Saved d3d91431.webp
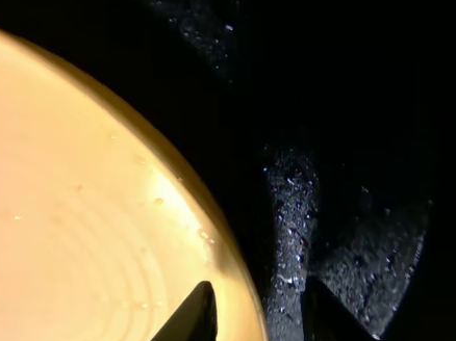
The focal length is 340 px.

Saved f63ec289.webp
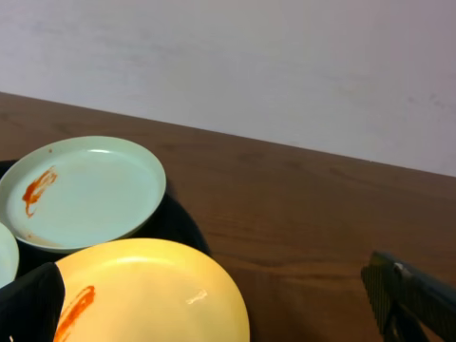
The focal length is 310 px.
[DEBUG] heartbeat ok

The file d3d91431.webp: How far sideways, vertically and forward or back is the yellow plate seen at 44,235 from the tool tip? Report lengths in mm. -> Left: 65 mm; up: 12 mm; forward: 17 mm.
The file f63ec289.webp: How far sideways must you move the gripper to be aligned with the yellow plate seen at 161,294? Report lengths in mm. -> Left: 38 mm.
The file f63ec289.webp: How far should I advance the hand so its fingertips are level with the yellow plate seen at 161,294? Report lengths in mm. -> About 121 mm.
